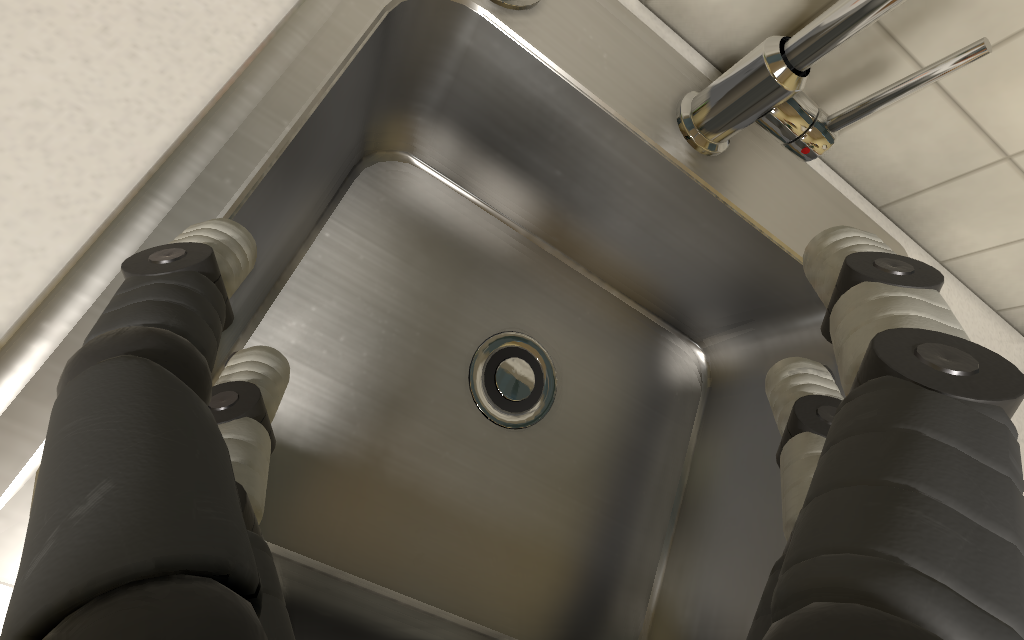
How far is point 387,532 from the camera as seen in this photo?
1.345ft

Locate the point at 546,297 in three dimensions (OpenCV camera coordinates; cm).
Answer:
(3.5, -2.3, 52.2)

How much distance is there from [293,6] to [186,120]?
0.093 m

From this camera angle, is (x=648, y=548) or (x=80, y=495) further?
(x=648, y=548)

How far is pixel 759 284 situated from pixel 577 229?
17.3cm

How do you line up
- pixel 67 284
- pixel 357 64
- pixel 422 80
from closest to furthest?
1. pixel 67 284
2. pixel 357 64
3. pixel 422 80

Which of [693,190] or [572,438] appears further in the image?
[572,438]

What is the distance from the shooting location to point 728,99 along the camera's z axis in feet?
1.213

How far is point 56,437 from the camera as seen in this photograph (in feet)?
0.198

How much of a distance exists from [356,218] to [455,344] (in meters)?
0.140

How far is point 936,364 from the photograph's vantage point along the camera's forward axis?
0.229 feet

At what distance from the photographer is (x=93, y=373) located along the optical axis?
0.068 metres

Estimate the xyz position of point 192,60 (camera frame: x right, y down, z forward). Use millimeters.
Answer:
(-160, -130, 261)

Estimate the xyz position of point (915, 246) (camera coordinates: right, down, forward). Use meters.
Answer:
(0.402, -0.073, 0.521)

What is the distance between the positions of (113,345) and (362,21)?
0.292 metres

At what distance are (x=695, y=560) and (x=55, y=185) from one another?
1.740 feet

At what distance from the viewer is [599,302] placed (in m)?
0.549

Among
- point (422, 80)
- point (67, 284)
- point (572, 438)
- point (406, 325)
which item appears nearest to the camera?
point (67, 284)

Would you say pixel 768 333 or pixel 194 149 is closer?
pixel 194 149

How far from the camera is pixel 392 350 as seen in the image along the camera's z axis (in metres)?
0.444

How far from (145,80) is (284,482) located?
10.72 inches

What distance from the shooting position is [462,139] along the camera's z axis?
17.76 inches

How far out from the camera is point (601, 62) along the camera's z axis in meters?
0.383
